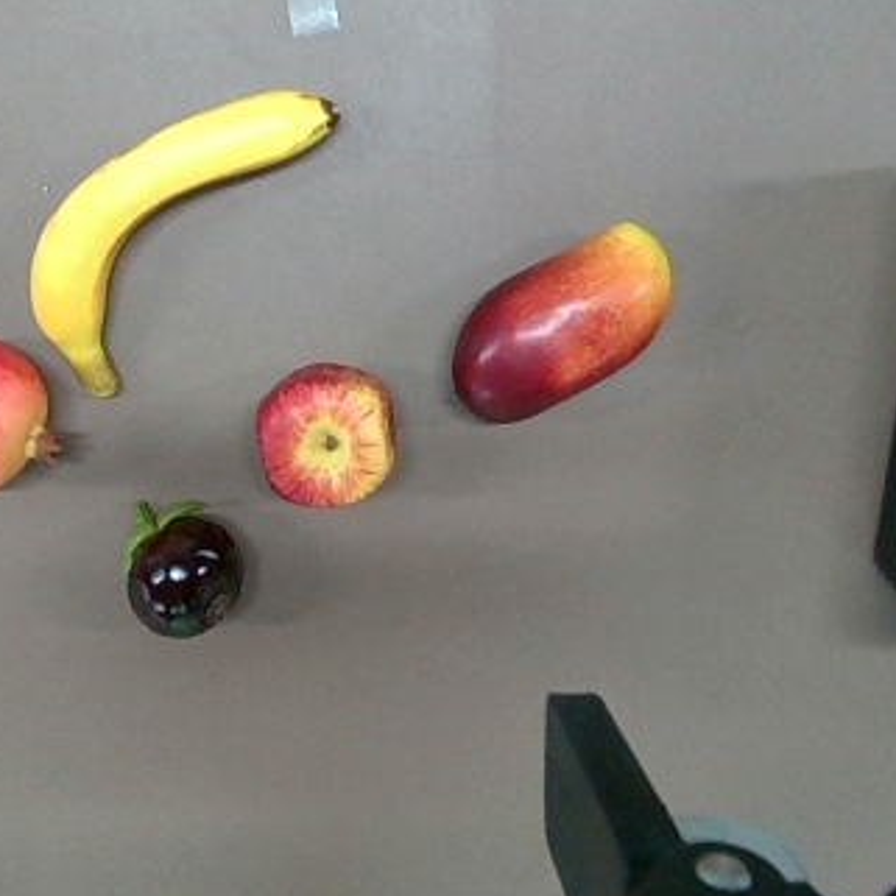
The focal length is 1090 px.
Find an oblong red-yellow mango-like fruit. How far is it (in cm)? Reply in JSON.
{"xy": [581, 314], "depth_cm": 50.3}
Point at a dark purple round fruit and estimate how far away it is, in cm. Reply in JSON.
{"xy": [185, 565], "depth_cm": 52.9}
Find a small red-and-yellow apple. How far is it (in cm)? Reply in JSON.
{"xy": [327, 439], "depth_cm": 50.7}
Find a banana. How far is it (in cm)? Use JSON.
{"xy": [258, 132], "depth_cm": 52.4}
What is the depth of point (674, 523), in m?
0.569
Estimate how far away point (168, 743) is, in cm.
59.3
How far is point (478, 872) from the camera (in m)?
0.595
